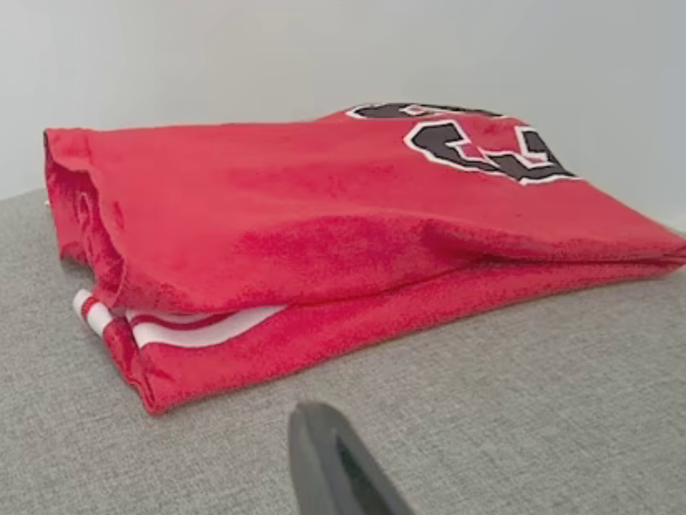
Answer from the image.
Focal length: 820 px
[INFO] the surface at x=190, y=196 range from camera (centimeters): 29.7
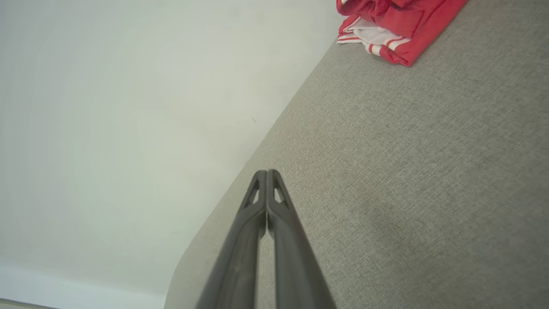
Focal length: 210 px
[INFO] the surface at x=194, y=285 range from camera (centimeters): 38.7
